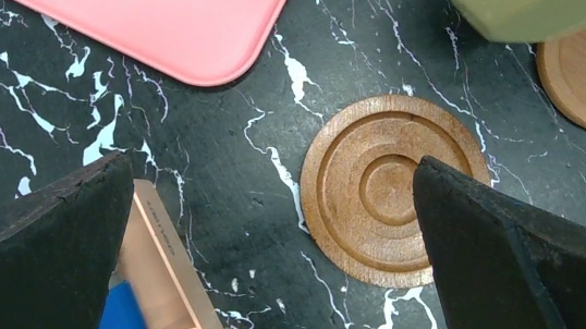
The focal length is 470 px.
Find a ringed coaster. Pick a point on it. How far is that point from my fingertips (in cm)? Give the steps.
Where the fingertips would meet: at (271, 164), depth ≈ 14.9 cm
Ringed coaster: at (392, 189), depth ≈ 27.4 cm
Forward = object depth − fingertip depth = 27.4 − 14.9 = 12.5 cm
Right of the fingertips ≈ 6.9 cm
Down from the fingertips ≈ 2.9 cm
Straight-line distance = √(forward² + right² + down²) = √(12.5² + 6.9² + 2.9²) = 14.6 cm
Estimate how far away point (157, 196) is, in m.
0.27
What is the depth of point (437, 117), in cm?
27.4
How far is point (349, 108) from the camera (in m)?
0.28
